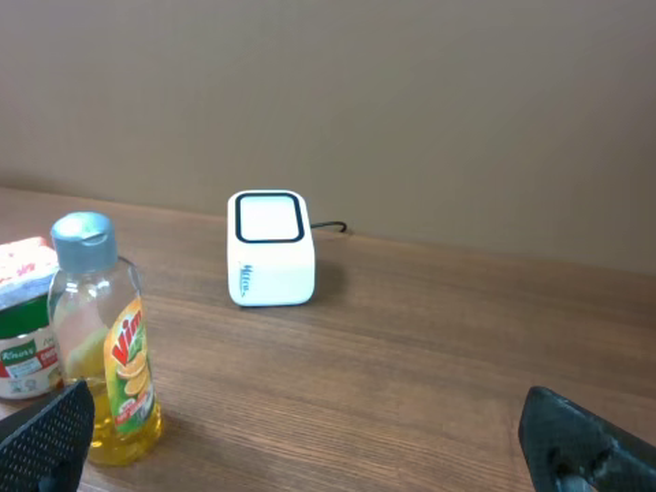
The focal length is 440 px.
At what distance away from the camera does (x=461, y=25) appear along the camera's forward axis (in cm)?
50.0

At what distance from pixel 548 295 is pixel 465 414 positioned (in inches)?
9.18

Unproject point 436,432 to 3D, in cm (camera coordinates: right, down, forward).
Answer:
(7.9, 13.6, 32.6)

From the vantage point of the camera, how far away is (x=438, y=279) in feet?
1.749

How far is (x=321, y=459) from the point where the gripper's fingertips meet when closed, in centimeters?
23.0

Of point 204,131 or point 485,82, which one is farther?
point 204,131

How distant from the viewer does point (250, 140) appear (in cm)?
61.4

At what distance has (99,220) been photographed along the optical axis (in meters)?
0.237

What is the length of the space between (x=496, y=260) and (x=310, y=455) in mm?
388

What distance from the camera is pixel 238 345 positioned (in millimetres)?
400

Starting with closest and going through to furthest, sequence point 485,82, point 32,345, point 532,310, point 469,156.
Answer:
point 32,345, point 532,310, point 485,82, point 469,156

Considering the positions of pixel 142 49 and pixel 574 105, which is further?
pixel 142 49

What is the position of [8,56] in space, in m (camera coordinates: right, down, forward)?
(-0.483, -0.287, 0.642)

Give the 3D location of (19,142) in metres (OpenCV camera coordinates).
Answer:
(-0.510, -0.171, 0.704)

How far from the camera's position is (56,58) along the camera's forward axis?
625mm

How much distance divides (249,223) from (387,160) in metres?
0.215

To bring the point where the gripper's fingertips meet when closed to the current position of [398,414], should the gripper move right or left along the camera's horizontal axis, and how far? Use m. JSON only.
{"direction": "right", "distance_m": 0.058}

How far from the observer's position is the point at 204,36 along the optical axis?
1.859 ft

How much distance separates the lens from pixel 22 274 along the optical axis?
11.31 inches

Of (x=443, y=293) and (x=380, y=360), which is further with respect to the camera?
(x=443, y=293)

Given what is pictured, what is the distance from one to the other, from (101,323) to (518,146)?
49.3 centimetres

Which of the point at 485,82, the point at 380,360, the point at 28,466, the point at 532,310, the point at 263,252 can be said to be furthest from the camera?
the point at 485,82

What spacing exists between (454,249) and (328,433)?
36.2 cm

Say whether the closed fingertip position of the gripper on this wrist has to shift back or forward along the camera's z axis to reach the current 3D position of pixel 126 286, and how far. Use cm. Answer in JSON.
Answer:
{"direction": "forward", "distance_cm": 15.7}

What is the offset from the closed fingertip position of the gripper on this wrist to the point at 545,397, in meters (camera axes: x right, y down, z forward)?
(0.047, -0.005, -0.006)

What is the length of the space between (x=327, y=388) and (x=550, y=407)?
11.36 inches

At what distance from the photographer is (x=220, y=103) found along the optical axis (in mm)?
601
